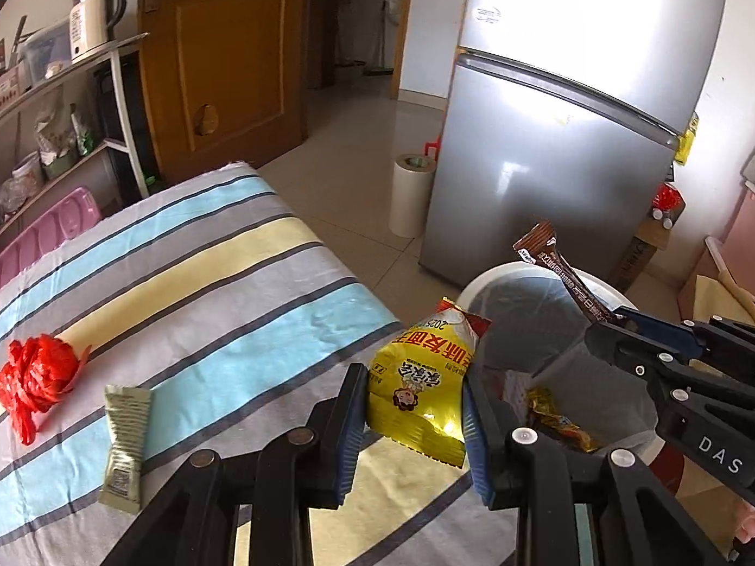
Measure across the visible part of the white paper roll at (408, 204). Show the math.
Actual size: about 27.8 cm
Edges: (404, 237), (416, 153)
Size in the image = sqrt((416 - 404)^2 + (237 - 153)^2) = 85 px
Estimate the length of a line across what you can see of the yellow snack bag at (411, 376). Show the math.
Actual size: about 3.1 cm
Edges: (369, 369), (463, 385)
Size in the image = sqrt((463 - 369)^2 + (385 - 369)^2) = 95 px
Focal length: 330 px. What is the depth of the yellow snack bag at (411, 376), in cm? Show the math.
Depth = focal length * actual size / size in the image = 330 * 3.1 / 95 = 10.8 cm
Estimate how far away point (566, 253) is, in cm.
72.0
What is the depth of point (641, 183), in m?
0.533
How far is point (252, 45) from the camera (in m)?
0.944
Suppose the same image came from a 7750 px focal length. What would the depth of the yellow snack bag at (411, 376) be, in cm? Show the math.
Depth = focal length * actual size / size in the image = 7750 * 3.1 / 95 = 252.9 cm
